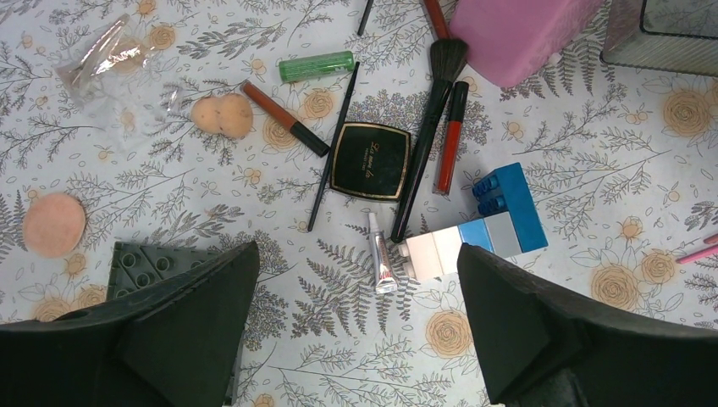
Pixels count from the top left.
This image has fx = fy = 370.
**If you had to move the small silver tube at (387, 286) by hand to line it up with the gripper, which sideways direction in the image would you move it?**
left

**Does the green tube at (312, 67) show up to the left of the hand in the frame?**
yes

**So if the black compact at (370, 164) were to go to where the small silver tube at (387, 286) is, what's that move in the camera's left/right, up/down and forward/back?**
1.5 centimetres to the right, 10.5 centimetres down and 0.2 centimetres forward

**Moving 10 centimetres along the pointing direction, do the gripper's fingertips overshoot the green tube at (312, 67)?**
no

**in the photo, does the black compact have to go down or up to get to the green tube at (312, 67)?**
up

